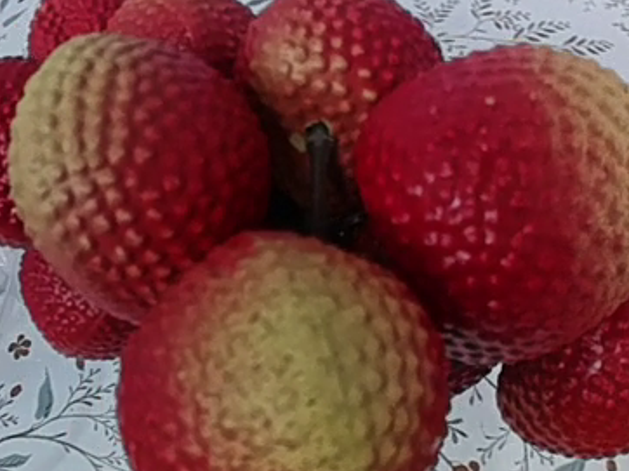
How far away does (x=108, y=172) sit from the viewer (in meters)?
0.061

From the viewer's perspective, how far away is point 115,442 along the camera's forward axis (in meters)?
0.306

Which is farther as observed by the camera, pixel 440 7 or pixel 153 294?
pixel 440 7

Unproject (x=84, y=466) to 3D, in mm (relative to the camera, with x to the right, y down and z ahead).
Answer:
(-127, 133, 301)

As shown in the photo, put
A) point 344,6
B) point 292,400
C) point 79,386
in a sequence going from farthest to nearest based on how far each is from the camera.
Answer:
point 79,386 → point 344,6 → point 292,400

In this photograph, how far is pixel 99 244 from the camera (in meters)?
0.063

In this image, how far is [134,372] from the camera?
59 mm

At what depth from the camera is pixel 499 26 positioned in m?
0.402

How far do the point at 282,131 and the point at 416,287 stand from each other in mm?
29

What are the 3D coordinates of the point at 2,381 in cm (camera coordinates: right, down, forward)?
(-19.5, 9.4, 33.0)

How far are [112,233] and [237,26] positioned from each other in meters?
0.045

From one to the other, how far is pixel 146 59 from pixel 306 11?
0.025 meters

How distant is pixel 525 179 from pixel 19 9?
1.932ft

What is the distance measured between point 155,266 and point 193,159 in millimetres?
13

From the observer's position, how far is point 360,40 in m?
0.076

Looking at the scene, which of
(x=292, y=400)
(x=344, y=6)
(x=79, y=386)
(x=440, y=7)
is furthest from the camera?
(x=440, y=7)

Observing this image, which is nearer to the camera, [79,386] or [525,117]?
[525,117]

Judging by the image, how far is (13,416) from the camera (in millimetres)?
319

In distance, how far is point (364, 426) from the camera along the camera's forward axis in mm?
52

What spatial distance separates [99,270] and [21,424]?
0.315 meters

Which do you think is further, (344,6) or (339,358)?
(344,6)

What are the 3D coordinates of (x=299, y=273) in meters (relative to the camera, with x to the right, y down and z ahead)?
(-0.001, 0.004, 0.058)

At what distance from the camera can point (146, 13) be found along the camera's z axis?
8.9 centimetres
